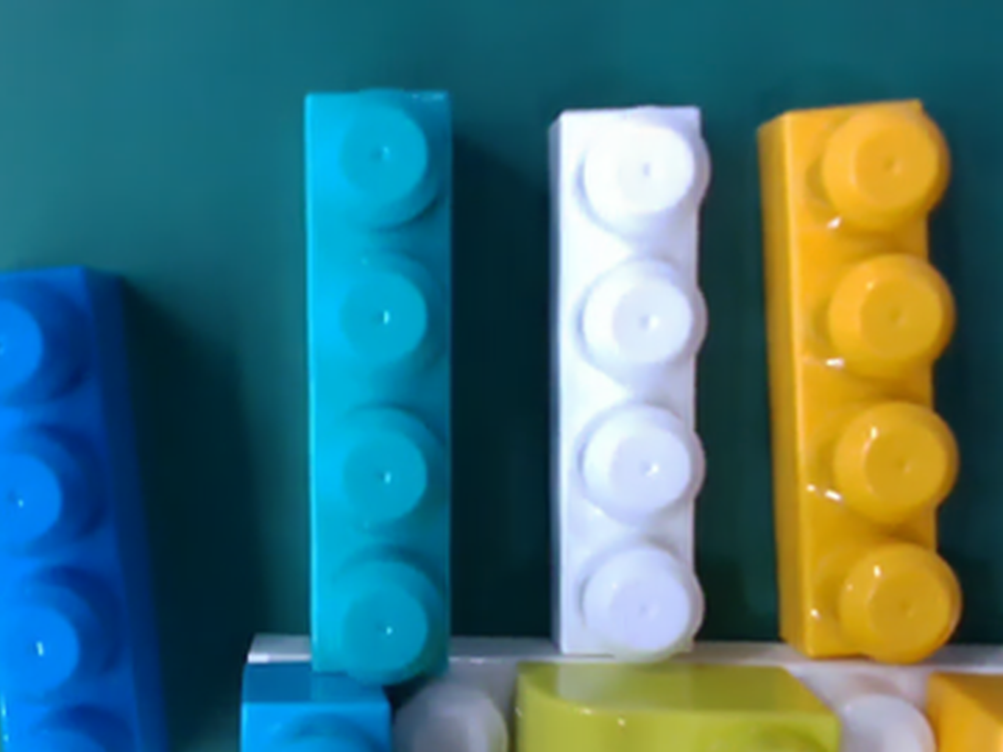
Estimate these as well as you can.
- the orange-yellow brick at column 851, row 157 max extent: 12.1 cm
